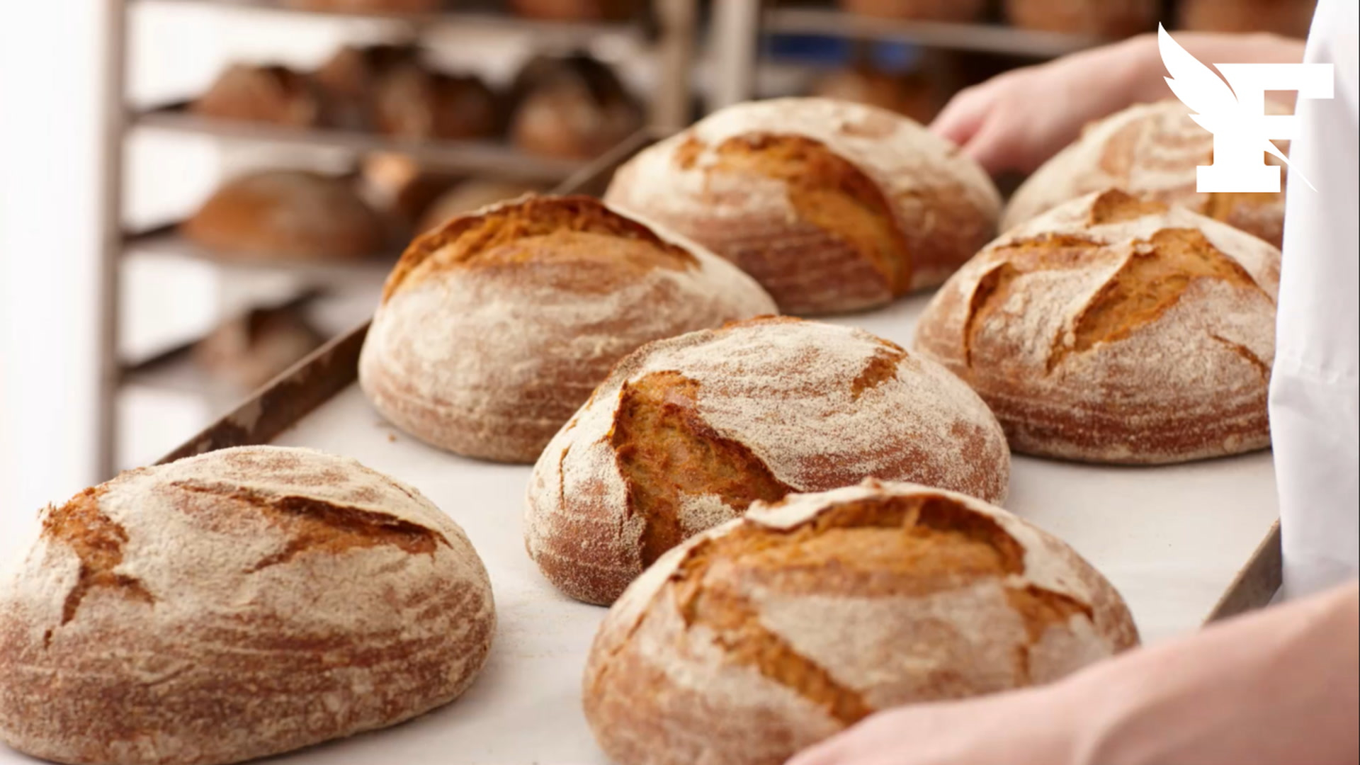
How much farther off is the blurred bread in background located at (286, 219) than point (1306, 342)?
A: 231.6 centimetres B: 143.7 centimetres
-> B
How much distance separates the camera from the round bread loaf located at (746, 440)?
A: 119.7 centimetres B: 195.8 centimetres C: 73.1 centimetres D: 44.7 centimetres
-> A
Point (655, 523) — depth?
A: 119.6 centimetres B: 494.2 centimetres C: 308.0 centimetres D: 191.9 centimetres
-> A
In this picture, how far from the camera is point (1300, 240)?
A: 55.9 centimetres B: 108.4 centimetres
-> B
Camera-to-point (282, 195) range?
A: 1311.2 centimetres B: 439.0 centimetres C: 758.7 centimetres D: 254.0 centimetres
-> D
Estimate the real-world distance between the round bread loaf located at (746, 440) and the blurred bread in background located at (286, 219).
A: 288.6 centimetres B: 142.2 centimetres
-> B
